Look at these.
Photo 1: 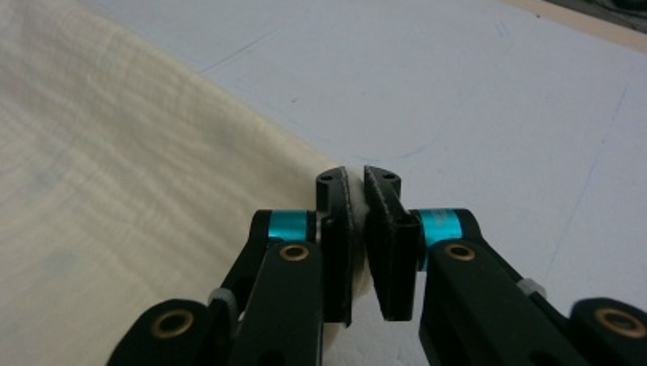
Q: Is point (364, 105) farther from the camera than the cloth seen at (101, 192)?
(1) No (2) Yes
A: (2) Yes
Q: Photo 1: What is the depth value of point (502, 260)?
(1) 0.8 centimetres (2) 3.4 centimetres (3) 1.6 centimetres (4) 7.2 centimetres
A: (4) 7.2 centimetres
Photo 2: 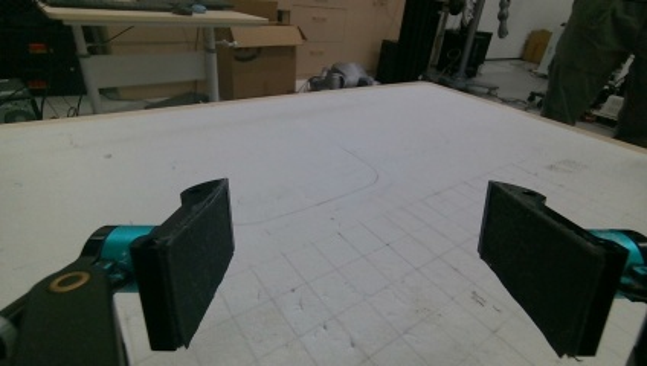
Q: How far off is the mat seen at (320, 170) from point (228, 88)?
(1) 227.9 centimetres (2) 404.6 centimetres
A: (1) 227.9 centimetres
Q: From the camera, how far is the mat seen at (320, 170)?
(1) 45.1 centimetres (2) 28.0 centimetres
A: (2) 28.0 centimetres
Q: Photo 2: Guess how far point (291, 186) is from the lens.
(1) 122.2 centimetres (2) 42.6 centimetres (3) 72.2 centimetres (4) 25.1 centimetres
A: (4) 25.1 centimetres
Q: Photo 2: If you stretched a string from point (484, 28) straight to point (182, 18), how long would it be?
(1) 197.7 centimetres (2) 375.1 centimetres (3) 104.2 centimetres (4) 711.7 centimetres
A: (2) 375.1 centimetres
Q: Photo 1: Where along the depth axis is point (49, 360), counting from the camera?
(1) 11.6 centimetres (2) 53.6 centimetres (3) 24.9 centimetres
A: (1) 11.6 centimetres
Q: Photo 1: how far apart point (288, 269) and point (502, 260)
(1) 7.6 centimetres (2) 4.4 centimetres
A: (2) 4.4 centimetres
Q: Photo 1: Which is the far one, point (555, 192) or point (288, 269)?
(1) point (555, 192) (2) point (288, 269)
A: (1) point (555, 192)
